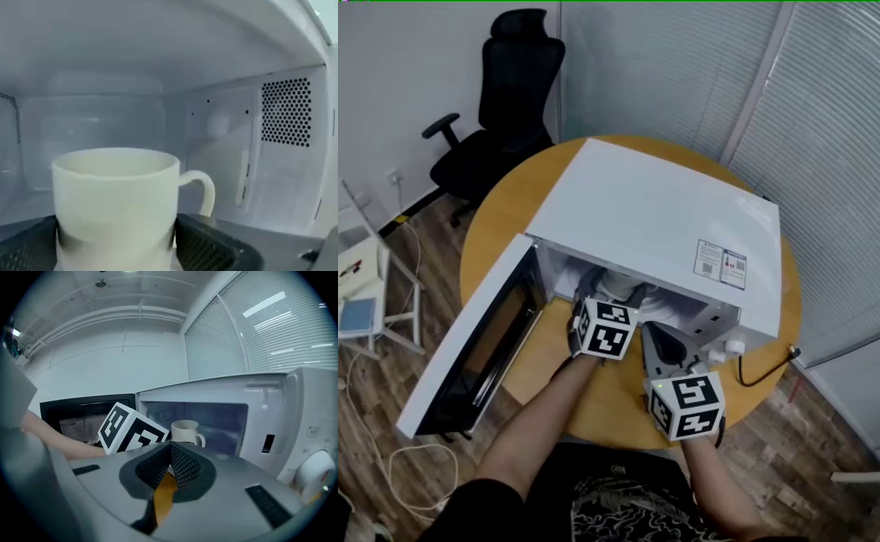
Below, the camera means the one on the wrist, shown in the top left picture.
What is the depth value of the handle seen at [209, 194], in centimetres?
Maybe 10.7 centimetres.

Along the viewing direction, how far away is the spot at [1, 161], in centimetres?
I'd estimate 15.5 centimetres.

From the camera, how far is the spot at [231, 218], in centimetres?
19.2 centimetres or so.

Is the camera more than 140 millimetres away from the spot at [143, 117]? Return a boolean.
True

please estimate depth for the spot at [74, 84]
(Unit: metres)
It's roughly 0.206 metres from the lens.

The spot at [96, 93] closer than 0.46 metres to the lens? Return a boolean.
True

